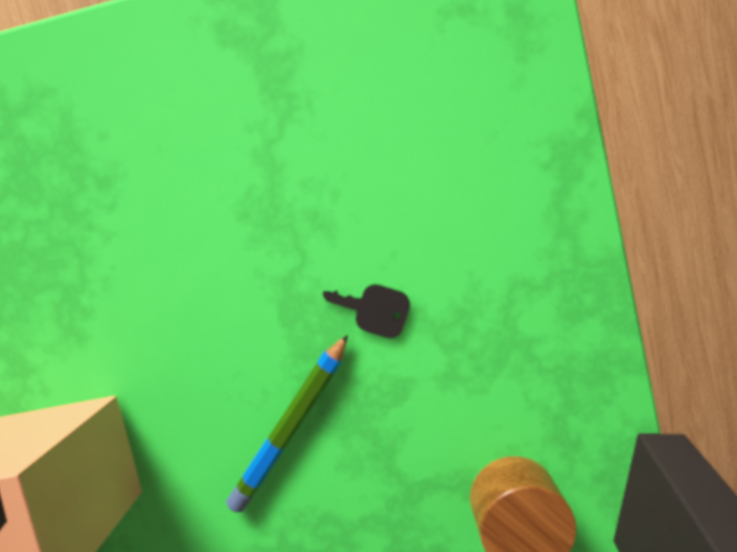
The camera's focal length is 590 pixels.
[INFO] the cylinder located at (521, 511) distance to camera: 10.5 in
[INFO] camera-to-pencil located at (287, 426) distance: 11.2 in
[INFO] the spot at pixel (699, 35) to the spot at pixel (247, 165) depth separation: 33.1 in
